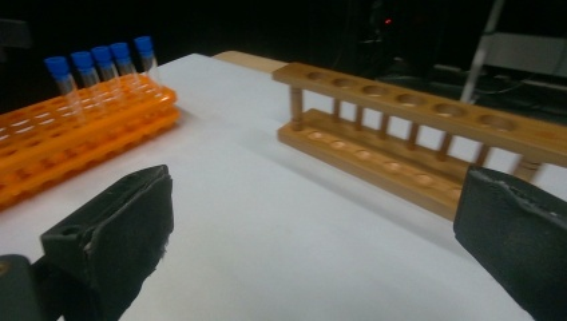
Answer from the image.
Prompt: Between pixel <413, 272> and pixel <166, 159>, how far is it?
1. 20.7 in 2. 10.8 in
Response: 2.

Prompt: Between pixel <506, 90> and pixel <514, 20>, how far is it?
1. 27.2 in 2. 14.5 in 3. 51.2 in 4. 7.7 in
Response: 2.

Prompt: Between pixel <356, 179> and pixel <409, 74>, how far is it?
1. 143.5 in 2. 41.1 in 3. 76.8 in
Response: 3.

Prompt: Depth reading at pixel <506, 90>?
1. 64.8 in 2. 31.8 in
Response: 1.

